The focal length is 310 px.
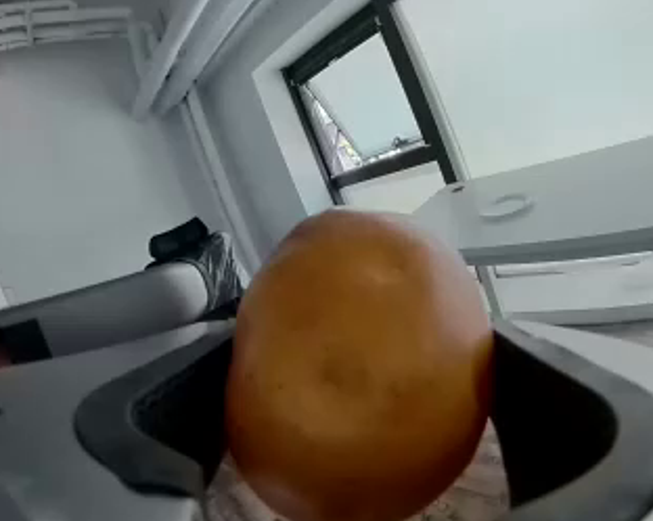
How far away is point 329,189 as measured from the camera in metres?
2.140

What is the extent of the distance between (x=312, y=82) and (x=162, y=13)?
149.1 cm

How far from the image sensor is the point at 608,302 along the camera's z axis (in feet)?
3.549

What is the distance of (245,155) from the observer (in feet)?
7.352

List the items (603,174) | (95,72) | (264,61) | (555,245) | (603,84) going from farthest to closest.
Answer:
(95,72) → (264,61) → (603,84) → (603,174) → (555,245)

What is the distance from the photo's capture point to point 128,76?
6.886 feet

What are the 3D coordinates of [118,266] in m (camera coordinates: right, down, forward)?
(-1.552, 0.120, 2.244)

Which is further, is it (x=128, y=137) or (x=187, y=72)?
(x=128, y=137)

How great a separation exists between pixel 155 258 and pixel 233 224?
31.82 inches

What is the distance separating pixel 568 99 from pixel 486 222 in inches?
33.97

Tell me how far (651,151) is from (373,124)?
63.93 inches

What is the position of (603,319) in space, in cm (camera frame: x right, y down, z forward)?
(112.6, 32.3, 108.7)

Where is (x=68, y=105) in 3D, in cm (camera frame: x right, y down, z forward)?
(-202.5, -101.9, 188.6)

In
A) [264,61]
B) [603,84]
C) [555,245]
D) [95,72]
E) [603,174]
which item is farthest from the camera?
[95,72]

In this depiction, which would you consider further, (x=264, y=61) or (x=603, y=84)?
(x=264, y=61)

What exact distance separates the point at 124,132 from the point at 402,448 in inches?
110.95

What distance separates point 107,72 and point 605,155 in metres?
3.168

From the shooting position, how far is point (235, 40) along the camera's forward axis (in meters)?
1.656

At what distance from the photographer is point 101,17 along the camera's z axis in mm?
1623

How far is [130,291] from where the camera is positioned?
107mm

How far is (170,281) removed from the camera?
11.2 cm

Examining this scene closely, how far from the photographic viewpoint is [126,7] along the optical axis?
168.9 cm

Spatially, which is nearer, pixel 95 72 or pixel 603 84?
pixel 603 84
